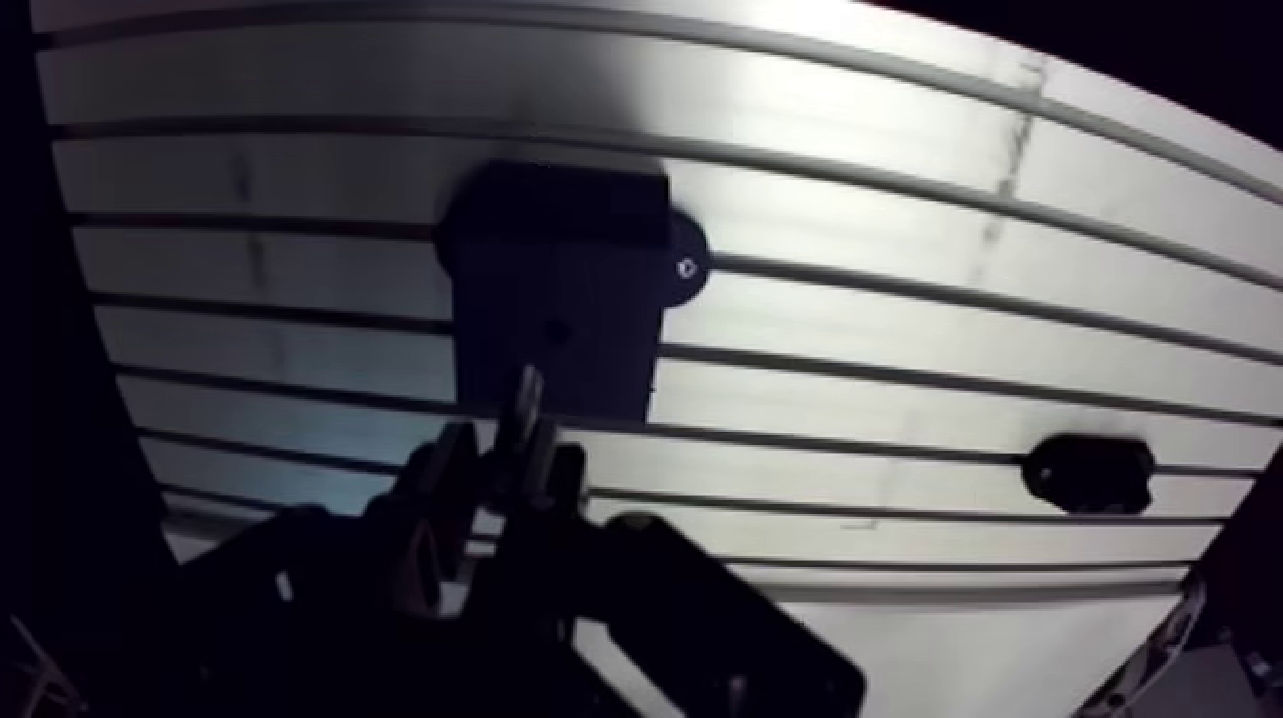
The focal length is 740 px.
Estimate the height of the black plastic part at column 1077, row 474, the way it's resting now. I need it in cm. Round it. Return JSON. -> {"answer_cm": 4}
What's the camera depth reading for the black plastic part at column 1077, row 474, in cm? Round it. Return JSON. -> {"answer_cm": 37}
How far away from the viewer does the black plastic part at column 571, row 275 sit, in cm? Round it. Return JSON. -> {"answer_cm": 25}
